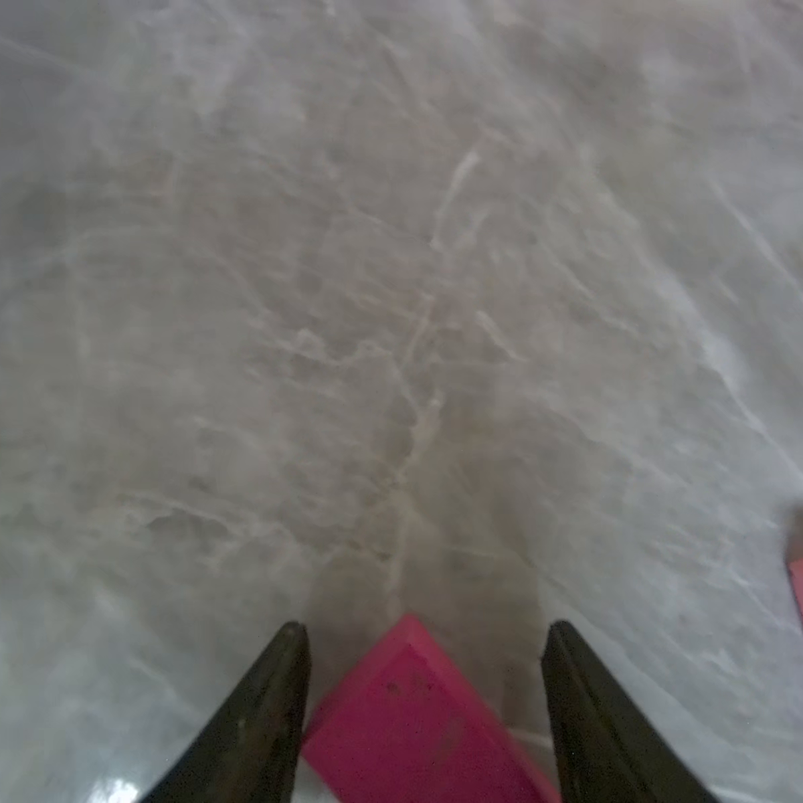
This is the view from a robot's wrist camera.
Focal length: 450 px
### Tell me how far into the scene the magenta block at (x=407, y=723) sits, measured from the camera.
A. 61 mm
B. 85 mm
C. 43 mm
B

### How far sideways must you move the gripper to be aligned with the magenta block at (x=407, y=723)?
4 mm left

